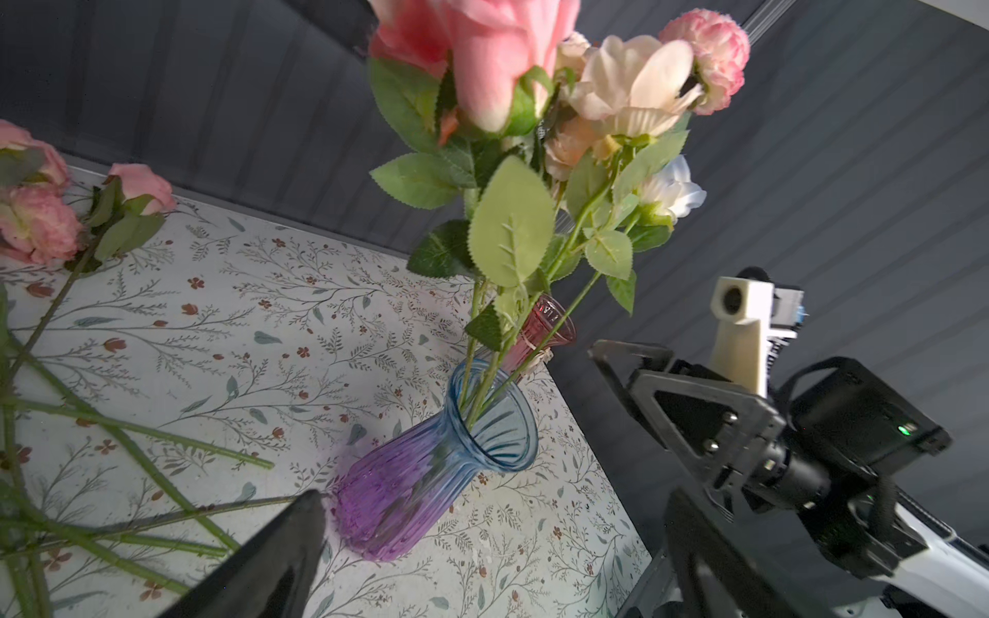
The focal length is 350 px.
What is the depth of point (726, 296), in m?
0.271
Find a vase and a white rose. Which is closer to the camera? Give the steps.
Vase: pixel (403, 483), depth ≈ 32.5 cm
White rose: pixel (626, 91), depth ≈ 21.7 cm
Comparison: 21.7 < 32.5
Answer: white rose
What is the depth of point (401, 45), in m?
0.169
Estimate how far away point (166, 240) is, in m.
0.427
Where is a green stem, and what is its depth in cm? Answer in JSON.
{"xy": [87, 417], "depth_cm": 28.1}
